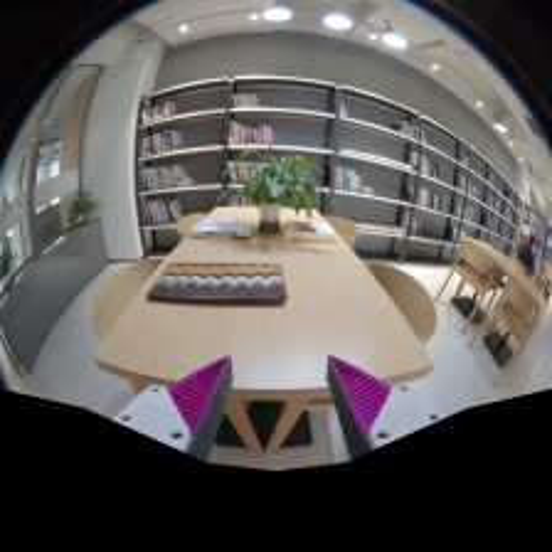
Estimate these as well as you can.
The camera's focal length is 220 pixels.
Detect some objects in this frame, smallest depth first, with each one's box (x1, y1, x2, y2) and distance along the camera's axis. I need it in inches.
1. zigzag patterned folded cloth: [148, 264, 286, 303]; 20.7 in
2. wooden chair: [94, 259, 163, 340]; 22.4 in
3. wooden chair: [367, 261, 436, 345]; 25.0 in
4. green potted plant: [217, 148, 323, 234]; 28.4 in
5. book: [281, 219, 338, 244]; 33.7 in
6. book: [190, 217, 254, 239]; 34.2 in
7. wooden chair: [177, 212, 207, 239]; 47.4 in
8. wooden chair: [325, 217, 357, 249]; 48.0 in
9. black metal bookshelf: [136, 74, 525, 264]; 86.9 in

